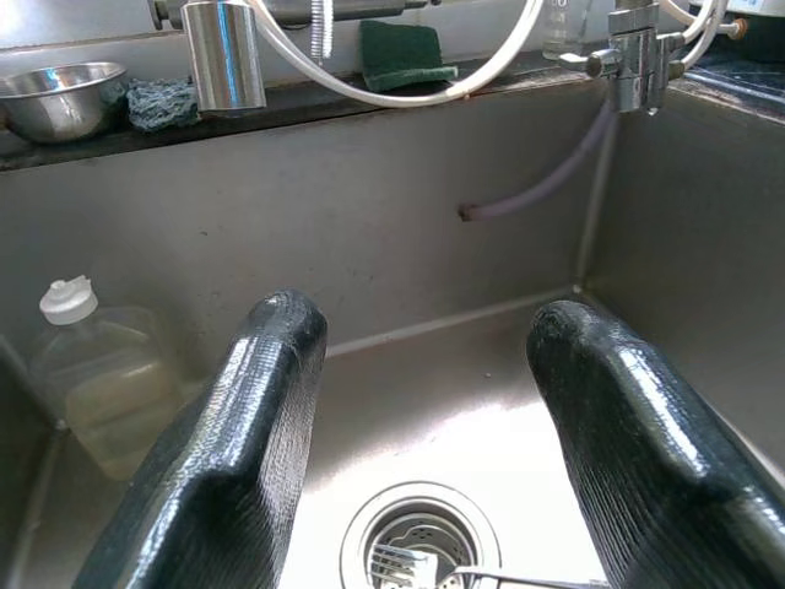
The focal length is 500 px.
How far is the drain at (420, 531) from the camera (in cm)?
34.4
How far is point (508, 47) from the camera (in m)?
0.366
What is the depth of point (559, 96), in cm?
39.0
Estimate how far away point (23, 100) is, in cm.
29.0
